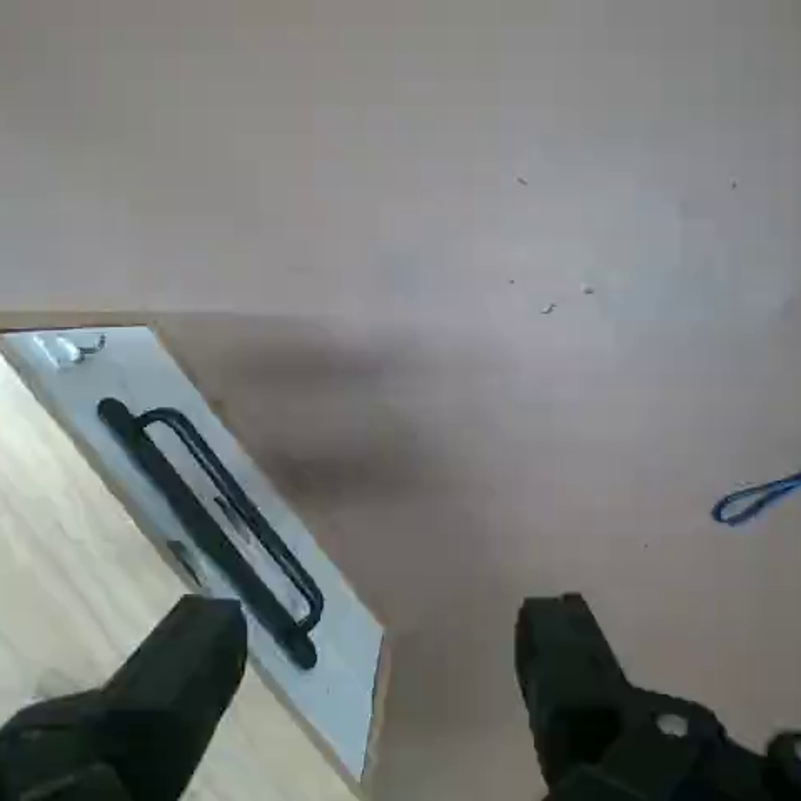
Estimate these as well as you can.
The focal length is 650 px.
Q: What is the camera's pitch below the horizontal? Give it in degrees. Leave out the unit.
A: 81
